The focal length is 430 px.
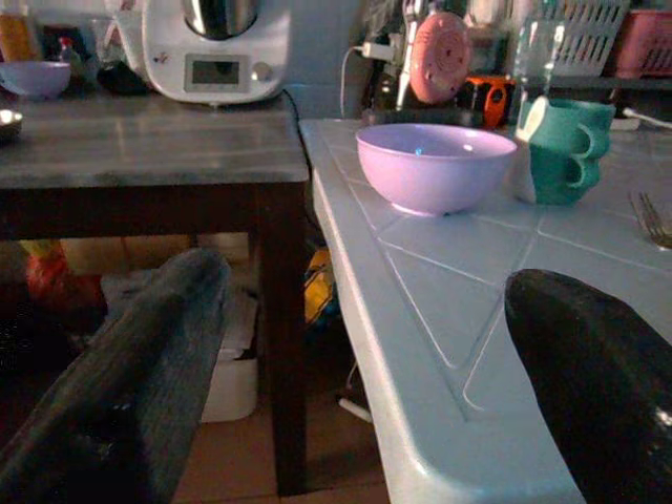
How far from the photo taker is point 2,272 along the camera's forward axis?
110.2 cm

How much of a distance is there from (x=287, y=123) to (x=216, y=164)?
0.255m

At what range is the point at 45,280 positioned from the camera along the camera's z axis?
106.9 cm

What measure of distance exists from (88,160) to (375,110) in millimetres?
432

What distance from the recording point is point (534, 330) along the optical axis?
89 mm

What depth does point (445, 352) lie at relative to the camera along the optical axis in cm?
22.1

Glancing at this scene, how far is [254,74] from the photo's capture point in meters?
0.831

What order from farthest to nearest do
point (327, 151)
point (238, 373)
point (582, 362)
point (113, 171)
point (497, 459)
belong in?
point (238, 373)
point (327, 151)
point (113, 171)
point (497, 459)
point (582, 362)

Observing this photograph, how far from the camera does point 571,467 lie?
2.98 inches

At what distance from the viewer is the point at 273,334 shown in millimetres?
672

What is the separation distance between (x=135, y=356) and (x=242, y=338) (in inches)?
36.09

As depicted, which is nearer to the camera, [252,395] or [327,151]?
[327,151]

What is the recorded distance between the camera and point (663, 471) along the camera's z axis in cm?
5.7

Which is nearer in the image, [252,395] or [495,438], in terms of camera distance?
[495,438]

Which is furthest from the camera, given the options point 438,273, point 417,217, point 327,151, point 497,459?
point 327,151

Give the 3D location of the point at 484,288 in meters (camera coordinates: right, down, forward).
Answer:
(0.098, 0.025, 0.280)

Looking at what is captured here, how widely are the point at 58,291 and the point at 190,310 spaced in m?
1.229

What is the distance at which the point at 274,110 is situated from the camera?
836mm

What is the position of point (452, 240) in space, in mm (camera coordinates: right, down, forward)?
(94, -8, 343)

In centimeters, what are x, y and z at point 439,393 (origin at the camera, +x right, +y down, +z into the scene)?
(4.8, 6.6, 19.6)

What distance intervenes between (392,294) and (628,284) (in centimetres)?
16.8

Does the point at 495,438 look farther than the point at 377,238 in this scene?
No
